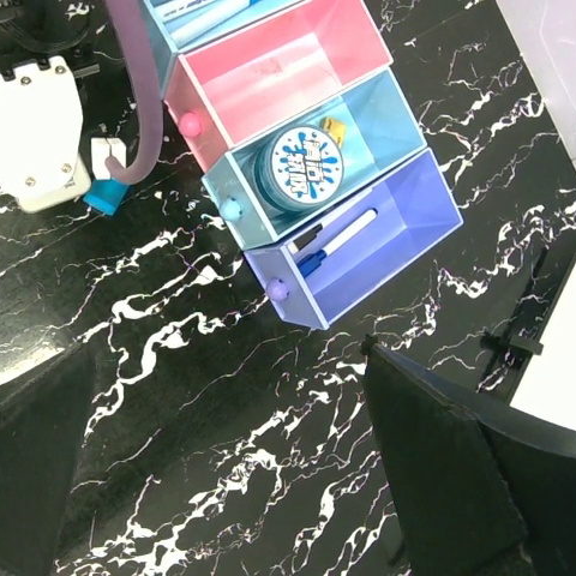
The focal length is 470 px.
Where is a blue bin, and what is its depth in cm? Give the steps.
Pixel: (412, 201)
Endpoints: (272, 299), (452, 195)
Size in the image = √((452 - 272)² + (299 - 195)²) = 208 px
True size ≈ 18.1 cm
Depth = focal length · true size / size in the image = 470 · 18.1 / 208 = 40.9 cm
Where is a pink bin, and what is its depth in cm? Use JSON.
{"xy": [233, 89], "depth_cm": 41.5}
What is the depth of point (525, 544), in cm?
6.8
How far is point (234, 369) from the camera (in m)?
0.42
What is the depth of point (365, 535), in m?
0.46
